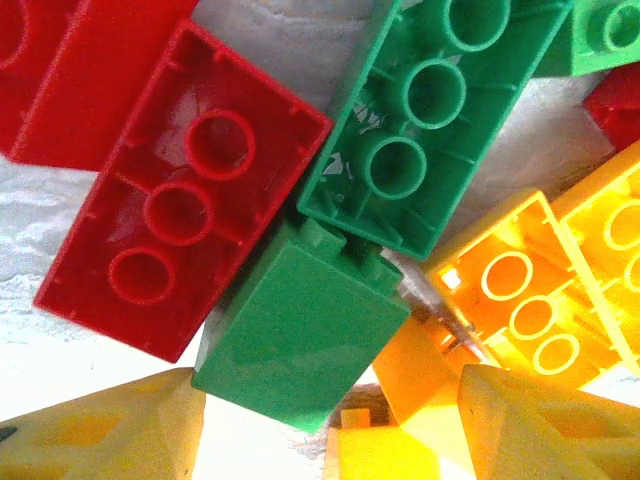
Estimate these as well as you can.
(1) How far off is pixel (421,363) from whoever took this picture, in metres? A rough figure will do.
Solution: The distance between the lens and pixel (421,363) is 0.10 metres.
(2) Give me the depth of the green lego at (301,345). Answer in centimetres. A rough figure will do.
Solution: Looking through the camera, the green lego at (301,345) is about 8 centimetres away.
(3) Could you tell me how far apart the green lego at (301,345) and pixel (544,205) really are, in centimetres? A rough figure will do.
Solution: The distance separating the green lego at (301,345) and pixel (544,205) is roughly 6 centimetres.
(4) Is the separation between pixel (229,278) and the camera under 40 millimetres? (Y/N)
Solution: N.
